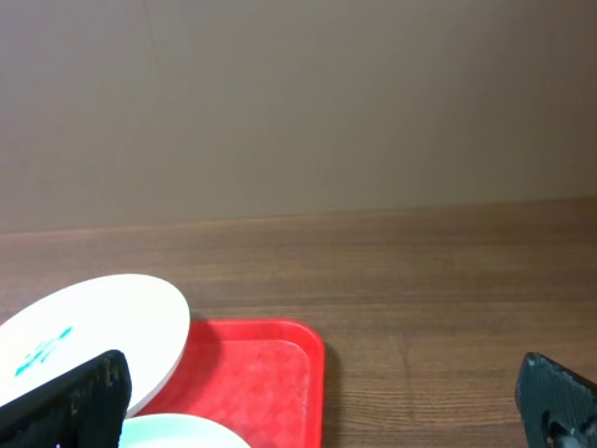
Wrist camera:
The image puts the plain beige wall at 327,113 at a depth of 56.7 centimeters.
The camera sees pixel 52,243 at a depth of 63.4 centimeters.
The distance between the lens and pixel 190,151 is 60.6 centimeters.
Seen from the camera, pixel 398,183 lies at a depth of 60.7 centimeters.
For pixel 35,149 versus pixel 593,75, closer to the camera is pixel 593,75.
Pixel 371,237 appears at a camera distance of 54.5 centimeters.
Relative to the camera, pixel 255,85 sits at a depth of 55.7 centimeters.
